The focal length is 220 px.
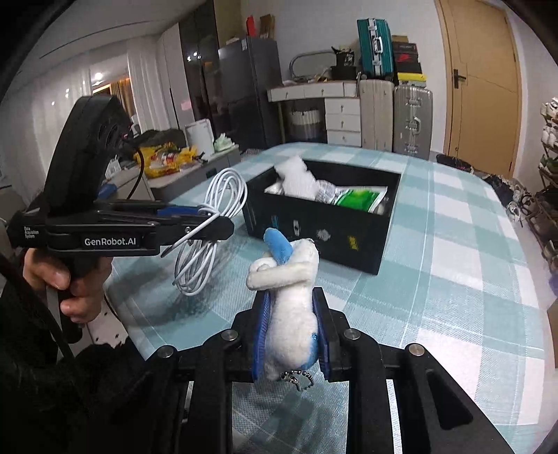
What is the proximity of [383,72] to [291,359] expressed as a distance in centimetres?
205.7

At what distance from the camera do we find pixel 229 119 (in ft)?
7.864

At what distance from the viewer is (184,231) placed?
0.446 ft

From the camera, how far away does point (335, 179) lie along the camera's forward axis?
0.297 meters

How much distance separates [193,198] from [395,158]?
527 mm

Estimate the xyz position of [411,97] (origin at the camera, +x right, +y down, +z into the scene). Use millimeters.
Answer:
(984, -1171, 1231)

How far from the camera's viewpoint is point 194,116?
103.68 inches

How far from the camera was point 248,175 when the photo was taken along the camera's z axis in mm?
482

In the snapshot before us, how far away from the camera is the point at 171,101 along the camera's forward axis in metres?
2.493

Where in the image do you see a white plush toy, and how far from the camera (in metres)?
(293, 297), 0.107 metres

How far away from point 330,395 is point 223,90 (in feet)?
9.449

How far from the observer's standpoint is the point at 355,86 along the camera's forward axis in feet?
4.825

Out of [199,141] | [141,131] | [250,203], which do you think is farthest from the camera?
[141,131]

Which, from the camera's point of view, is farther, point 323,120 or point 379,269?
point 323,120

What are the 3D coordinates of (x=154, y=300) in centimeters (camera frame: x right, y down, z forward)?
(-16.2, 7.0, 21.3)

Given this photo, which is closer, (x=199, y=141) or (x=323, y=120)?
(x=199, y=141)

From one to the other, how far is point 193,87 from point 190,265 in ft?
10.910

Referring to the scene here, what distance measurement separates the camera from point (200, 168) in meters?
0.986
